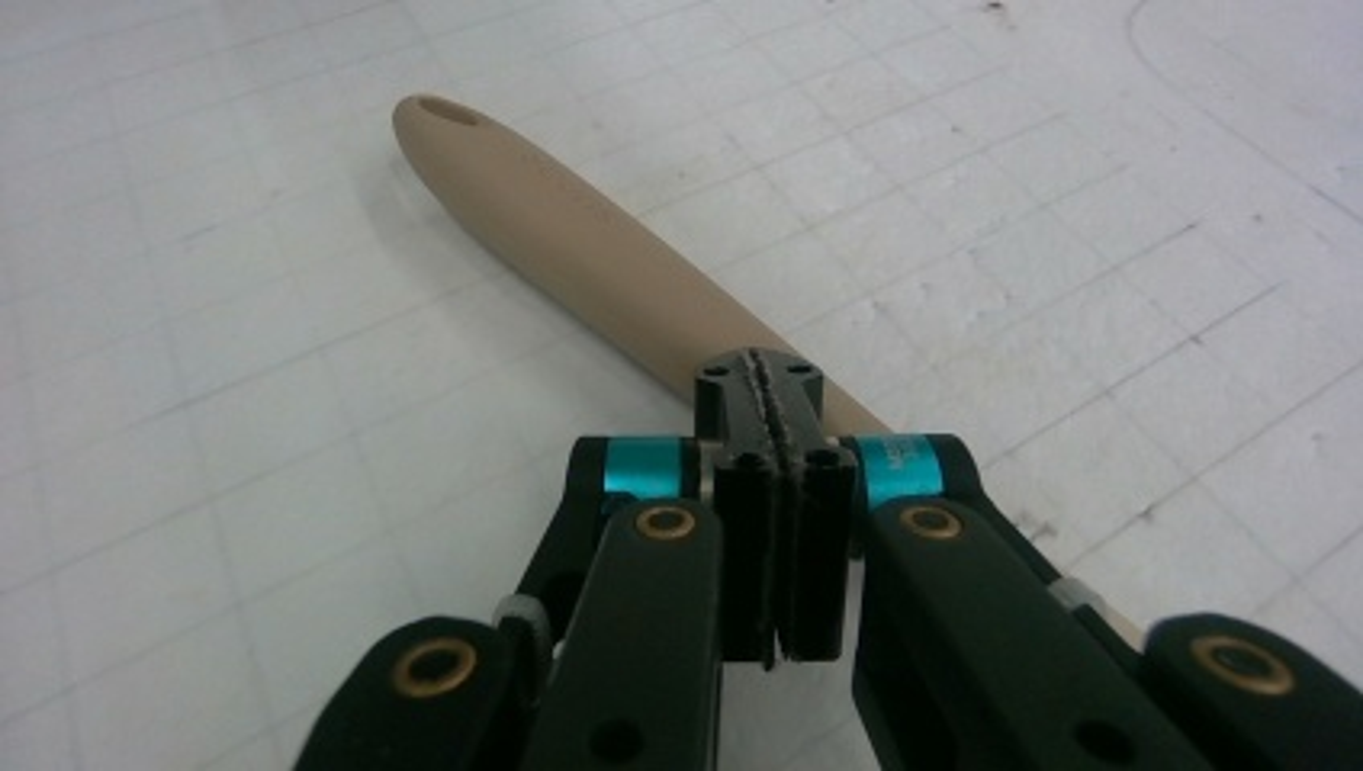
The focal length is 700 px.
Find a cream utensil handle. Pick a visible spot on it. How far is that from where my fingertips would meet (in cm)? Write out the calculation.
Where the fingertips would meet: at (736, 424), depth ≈ 11.2 cm
Cream utensil handle: at (541, 216), depth ≈ 11.7 cm
Ahead = object depth - fingertip depth = 11.7 - 11.2 = 0.5 cm
Right of the fingertips ≈ -3.2 cm
Down from the fingertips ≈ -3.5 cm
Total distance = sqrt(ahead^2 + right^2 + down^2) = sqrt(0.5^2 + (-3.2)^2 + (-3.5)^2) = 4.8 cm
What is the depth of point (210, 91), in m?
0.164
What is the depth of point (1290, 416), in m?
0.123
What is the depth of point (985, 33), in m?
0.180
